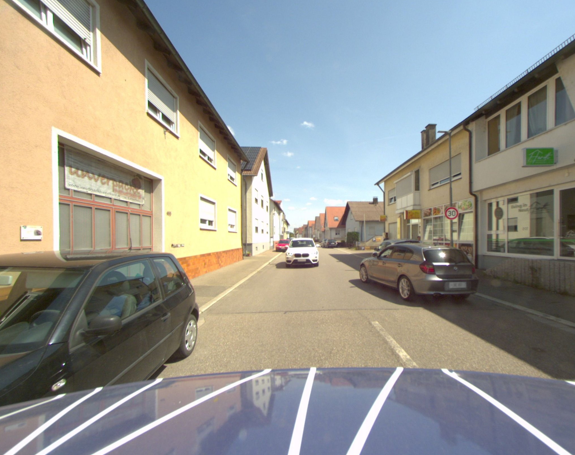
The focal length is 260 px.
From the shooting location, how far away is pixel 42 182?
15.1 ft

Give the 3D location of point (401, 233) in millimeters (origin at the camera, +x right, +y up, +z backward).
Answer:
(9009, -466, -19209)

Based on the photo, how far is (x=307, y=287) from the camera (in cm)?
882

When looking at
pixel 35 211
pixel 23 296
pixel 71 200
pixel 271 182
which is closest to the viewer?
pixel 23 296

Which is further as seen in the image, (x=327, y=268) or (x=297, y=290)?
(x=327, y=268)

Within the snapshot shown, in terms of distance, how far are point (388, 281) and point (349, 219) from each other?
133ft

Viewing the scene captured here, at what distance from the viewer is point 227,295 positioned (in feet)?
26.1

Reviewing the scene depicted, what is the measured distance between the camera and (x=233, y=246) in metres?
16.0

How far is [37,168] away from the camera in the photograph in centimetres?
455

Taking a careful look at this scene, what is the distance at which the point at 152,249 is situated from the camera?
7.98 m

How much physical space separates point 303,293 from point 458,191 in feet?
32.6

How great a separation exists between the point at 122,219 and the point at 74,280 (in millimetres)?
5074

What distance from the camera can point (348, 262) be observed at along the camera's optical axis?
17224 mm

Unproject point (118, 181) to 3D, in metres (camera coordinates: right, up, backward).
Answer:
(-4.04, 1.10, -6.76)

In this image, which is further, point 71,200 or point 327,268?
point 327,268

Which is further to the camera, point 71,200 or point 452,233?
point 452,233

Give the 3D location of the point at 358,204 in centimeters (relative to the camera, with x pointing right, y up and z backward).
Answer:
(1248, 398, -4300)

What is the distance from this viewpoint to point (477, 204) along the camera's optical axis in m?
10.4

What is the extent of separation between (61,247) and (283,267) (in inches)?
426

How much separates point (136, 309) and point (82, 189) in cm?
372

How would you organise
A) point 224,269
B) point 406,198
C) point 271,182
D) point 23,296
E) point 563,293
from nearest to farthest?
point 23,296 → point 563,293 → point 224,269 → point 406,198 → point 271,182

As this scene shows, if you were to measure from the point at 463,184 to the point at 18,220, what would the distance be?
14.7 m

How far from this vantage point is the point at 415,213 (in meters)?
15.9
